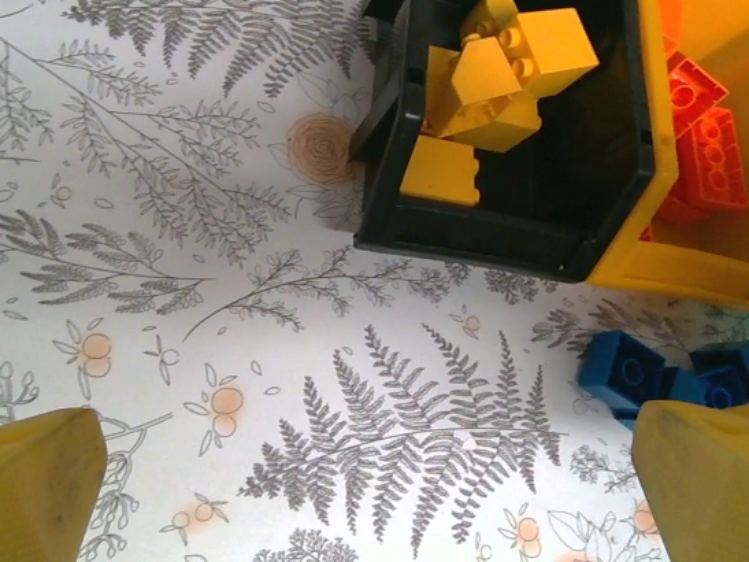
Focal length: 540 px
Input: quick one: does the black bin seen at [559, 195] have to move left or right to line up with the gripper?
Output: left
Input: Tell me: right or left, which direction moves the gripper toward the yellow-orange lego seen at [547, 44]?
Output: right
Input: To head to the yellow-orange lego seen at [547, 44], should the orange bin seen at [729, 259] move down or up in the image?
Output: up
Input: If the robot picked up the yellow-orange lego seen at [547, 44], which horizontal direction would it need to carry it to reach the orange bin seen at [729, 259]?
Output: right
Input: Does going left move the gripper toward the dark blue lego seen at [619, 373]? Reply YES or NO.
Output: NO
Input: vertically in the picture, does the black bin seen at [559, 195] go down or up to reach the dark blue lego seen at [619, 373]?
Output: down
